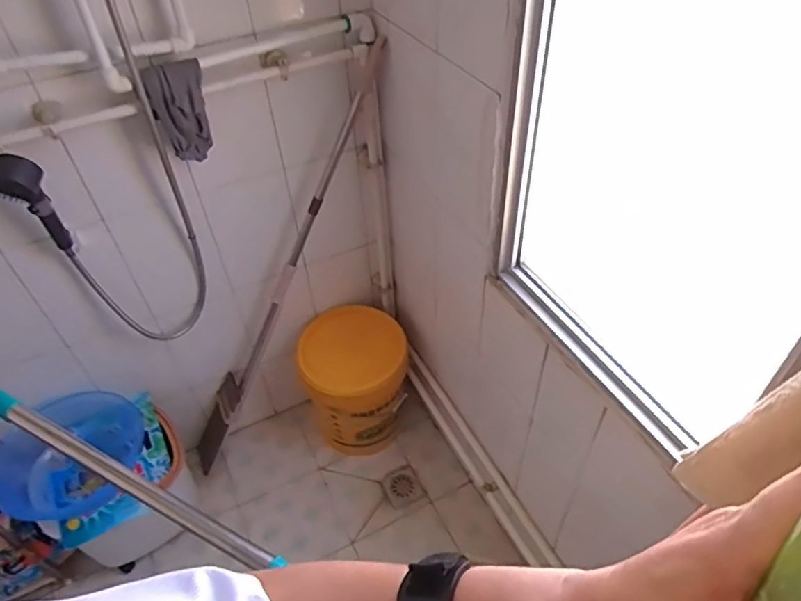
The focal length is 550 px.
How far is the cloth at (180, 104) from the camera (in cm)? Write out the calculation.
Endpoints: (168, 62), (190, 160)
True size ≈ 17.8 cm
Apparent size = √((190 − 168)² + (160 − 62)²) = 100 px
Distance from the camera = focal length × true size ÷ apparent size = 550 × 17.8 ÷ 100 = 97.9 cm
